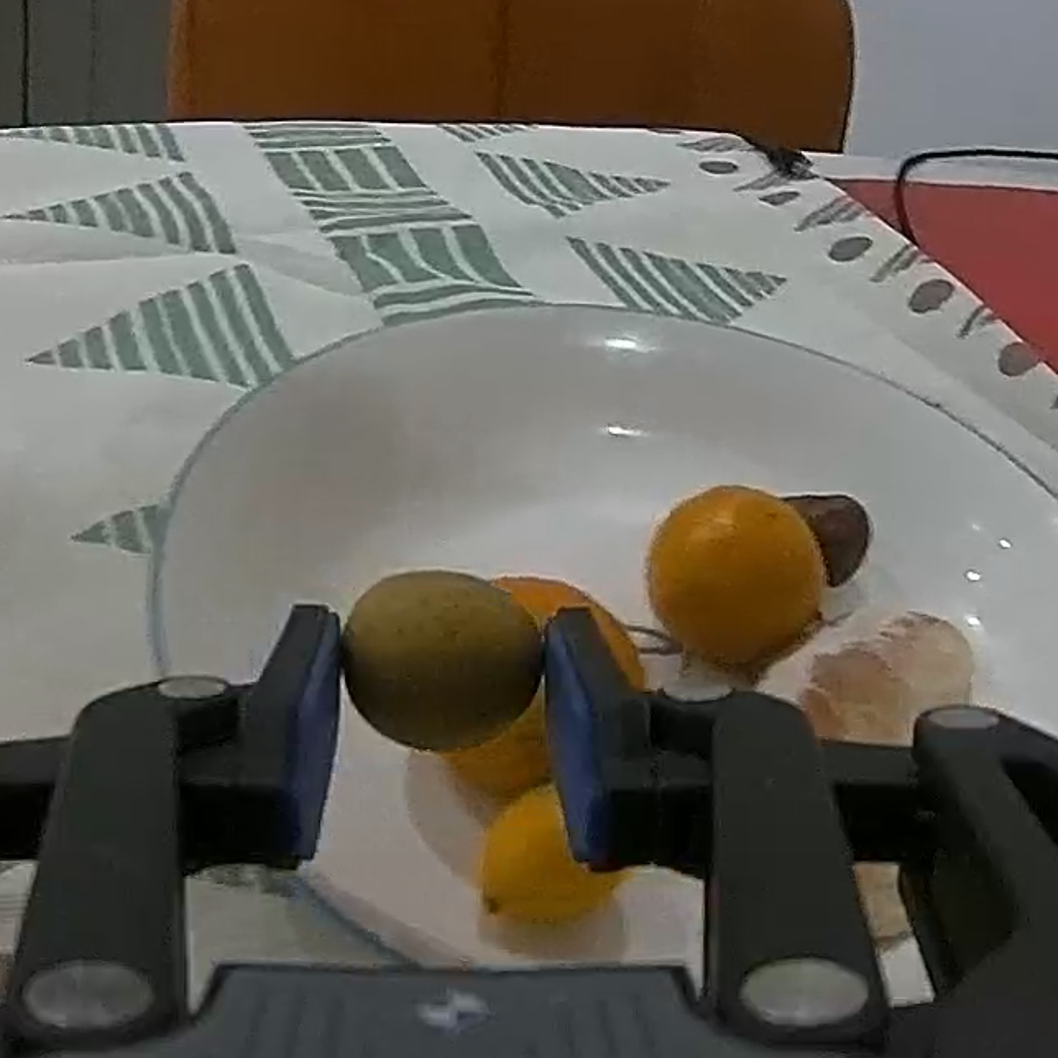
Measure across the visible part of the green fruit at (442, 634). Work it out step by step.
Actual size ≈ 2.1 cm
Opposite edges: (442, 572), (442, 749)
Apparent size = 749 − 572 = 177 px
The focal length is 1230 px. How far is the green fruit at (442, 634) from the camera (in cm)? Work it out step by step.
Distance from the camera = focal length × actual size / apparent size = 1230 × 2.1 / 177 = 14.6 cm
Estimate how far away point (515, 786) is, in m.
0.206
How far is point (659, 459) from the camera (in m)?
0.299
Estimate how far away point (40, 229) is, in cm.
38.6
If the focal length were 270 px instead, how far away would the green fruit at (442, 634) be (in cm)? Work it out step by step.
Distance from the camera = focal length × actual size / apparent size = 270 × 2.1 / 177 = 3.2 cm
